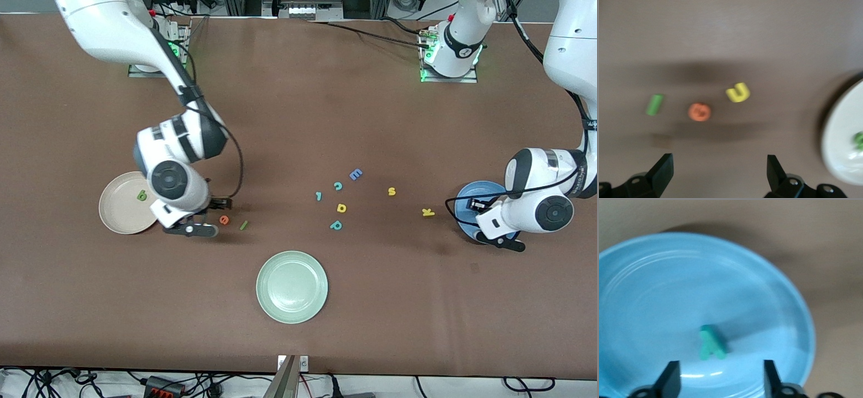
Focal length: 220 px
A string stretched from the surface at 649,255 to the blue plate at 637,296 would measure 1.5 in.
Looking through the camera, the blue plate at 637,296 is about 6.8 in away.
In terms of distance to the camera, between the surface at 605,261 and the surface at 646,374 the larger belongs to the surface at 646,374.
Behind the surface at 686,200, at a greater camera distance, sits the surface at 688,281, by 0.9 in.
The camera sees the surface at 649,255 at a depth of 6.0 in.
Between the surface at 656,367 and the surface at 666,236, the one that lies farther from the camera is the surface at 656,367.
